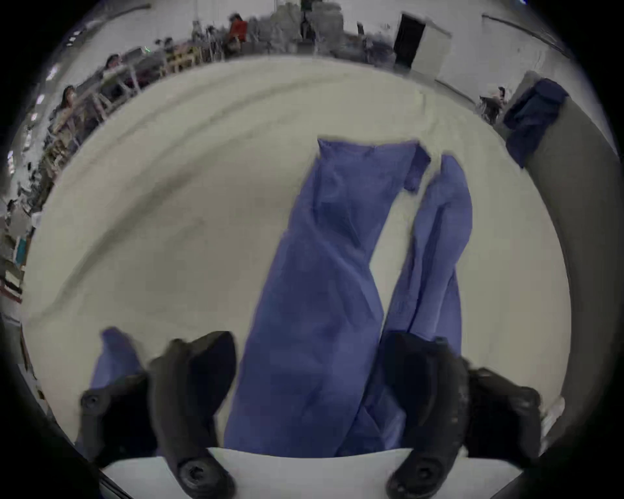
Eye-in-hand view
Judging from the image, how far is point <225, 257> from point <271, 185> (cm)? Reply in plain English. The distance from point <225, 257> to point <271, 185> is 7.5 centimetres.
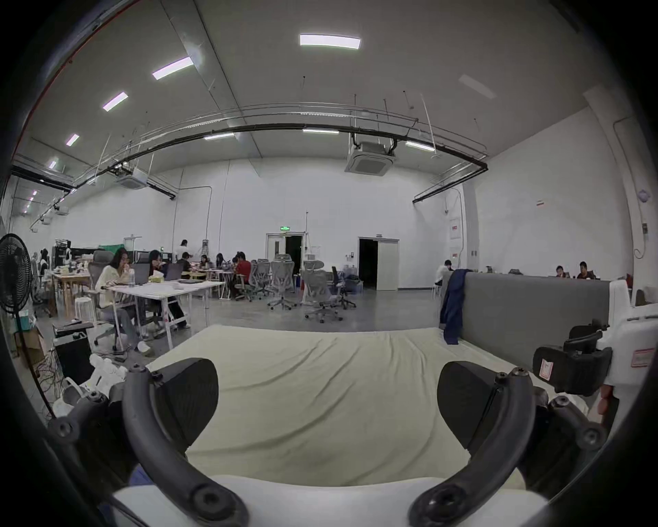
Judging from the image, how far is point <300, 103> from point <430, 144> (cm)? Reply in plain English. The distance from point <300, 103> to point <430, 144> is 347.5 centimetres.
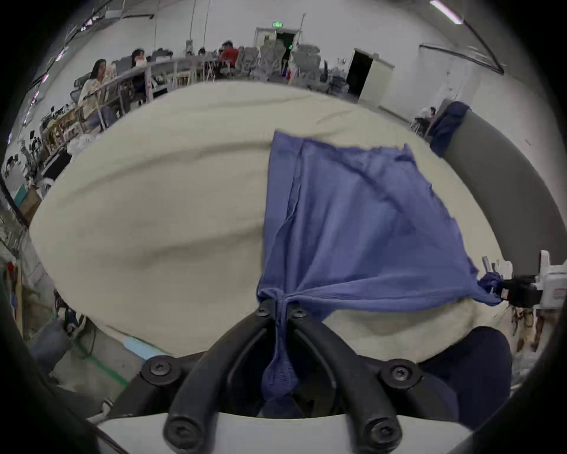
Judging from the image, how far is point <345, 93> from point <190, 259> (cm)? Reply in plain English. The distance from point <345, 93> to point <190, 259> is 649.0 centimetres.
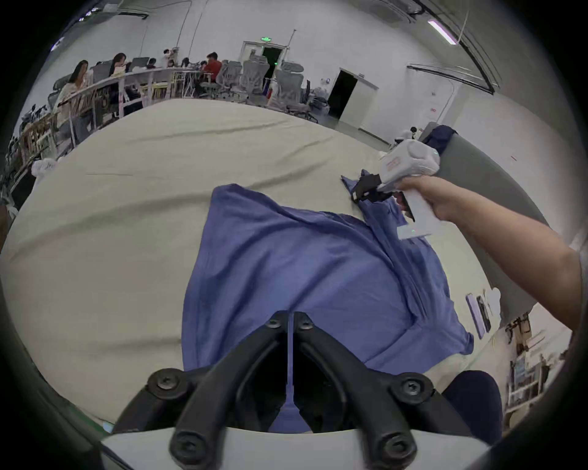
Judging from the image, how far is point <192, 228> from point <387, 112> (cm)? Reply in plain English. The distance from point <192, 228> to point <387, 112> is 841.2 centimetres.
